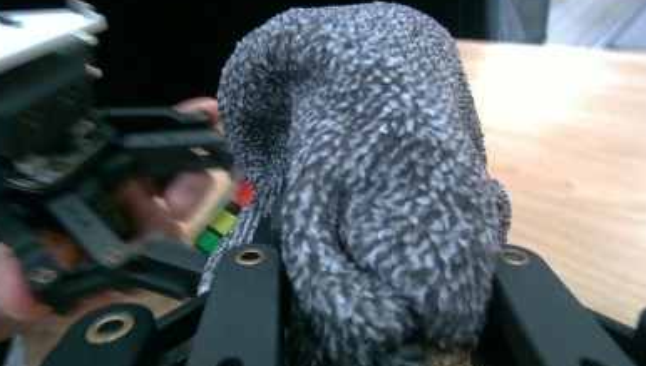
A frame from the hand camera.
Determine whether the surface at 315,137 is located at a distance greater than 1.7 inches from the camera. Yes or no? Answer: yes
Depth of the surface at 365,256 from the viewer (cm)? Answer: 6.6 centimeters or so.
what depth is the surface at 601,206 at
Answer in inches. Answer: The camera is 9.5 inches from the surface at 601,206.
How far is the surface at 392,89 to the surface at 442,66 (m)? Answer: Best guess: 0.021 meters.
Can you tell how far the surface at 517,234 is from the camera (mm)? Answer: The depth is 240 millimeters.
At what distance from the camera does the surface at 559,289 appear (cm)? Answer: Somewhere near 6.6 centimeters.
